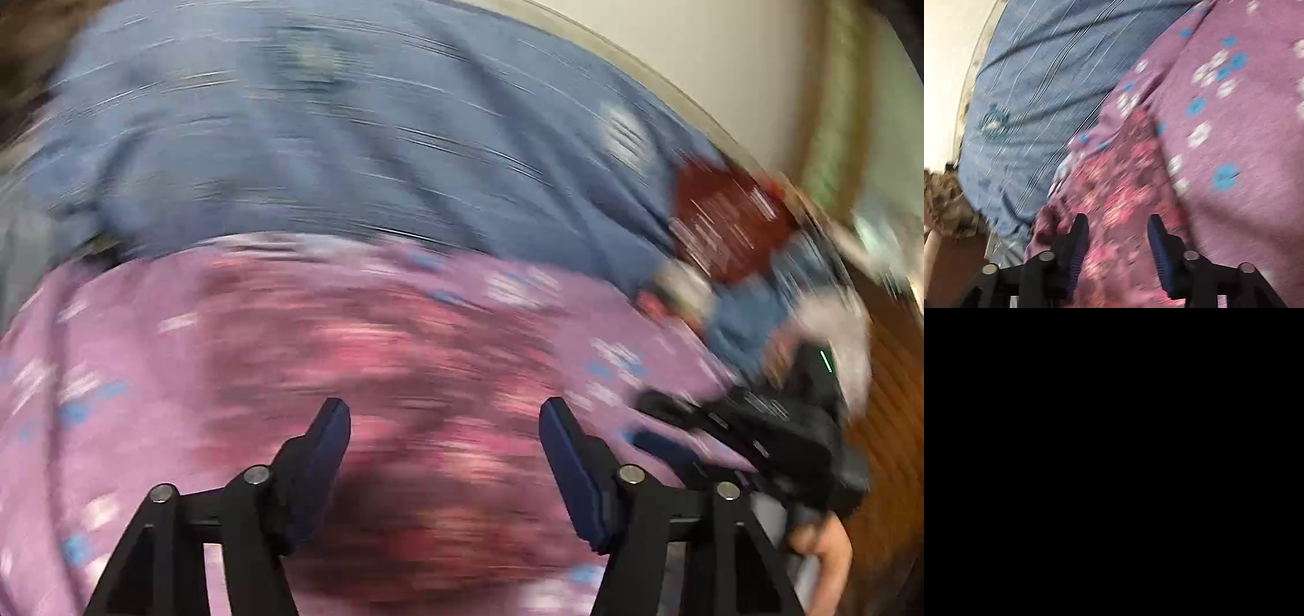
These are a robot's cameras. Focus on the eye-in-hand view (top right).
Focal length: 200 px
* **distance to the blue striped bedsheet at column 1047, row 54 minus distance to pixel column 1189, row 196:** 22 cm.
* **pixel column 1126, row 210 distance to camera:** 20 cm.
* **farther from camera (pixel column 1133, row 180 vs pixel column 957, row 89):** Pixel column 957, row 89.
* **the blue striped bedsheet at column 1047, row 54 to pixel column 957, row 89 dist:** 64 cm.
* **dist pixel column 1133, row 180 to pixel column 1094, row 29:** 32 cm.
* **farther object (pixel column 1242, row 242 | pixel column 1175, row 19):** Pixel column 1175, row 19.
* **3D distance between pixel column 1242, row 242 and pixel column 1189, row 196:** 7 cm.
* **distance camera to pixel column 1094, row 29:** 34 cm.
